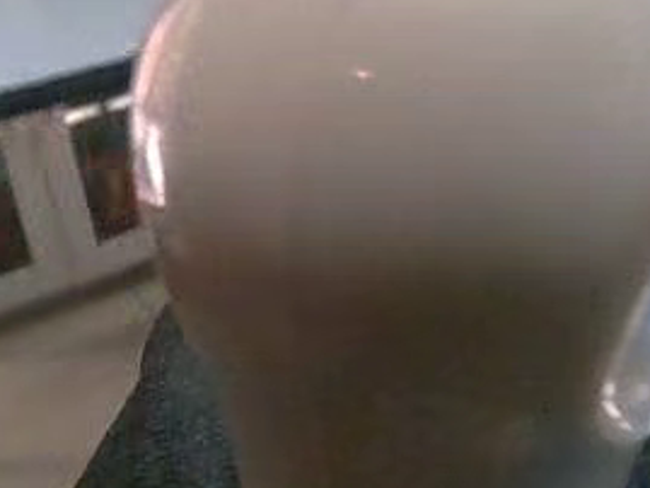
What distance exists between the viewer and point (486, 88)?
5.8 cm

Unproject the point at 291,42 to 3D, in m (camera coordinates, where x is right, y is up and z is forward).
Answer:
(-0.002, 0.012, 0.060)

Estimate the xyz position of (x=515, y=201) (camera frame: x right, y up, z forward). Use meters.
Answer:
(0.012, 0.002, 0.060)

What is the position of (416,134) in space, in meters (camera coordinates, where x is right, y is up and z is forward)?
(0.005, 0.006, 0.059)

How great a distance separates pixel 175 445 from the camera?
2.43 inches

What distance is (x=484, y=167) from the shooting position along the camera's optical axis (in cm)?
5.9

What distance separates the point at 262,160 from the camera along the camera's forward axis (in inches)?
2.44

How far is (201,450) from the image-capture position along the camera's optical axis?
2.42 inches

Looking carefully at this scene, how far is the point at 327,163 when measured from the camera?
0.198 feet

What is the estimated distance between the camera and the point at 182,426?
0.06 meters

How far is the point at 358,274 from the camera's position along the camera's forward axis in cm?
6.1

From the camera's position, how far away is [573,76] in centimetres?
5.9
